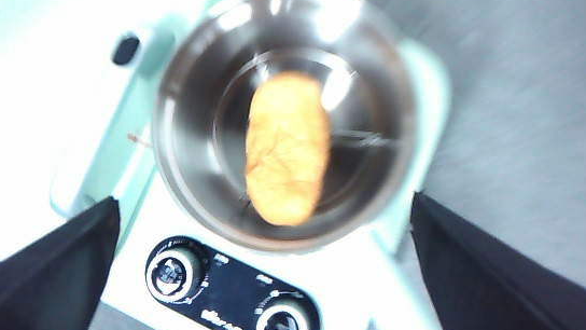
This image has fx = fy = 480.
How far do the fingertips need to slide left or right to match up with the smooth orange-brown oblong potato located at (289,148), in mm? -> right: 13 mm
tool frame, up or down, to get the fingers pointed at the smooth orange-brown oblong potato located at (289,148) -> down
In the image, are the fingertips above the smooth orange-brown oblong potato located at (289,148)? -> no
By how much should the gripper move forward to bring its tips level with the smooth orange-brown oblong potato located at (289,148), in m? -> 0.143 m
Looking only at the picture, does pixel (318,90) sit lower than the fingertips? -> no
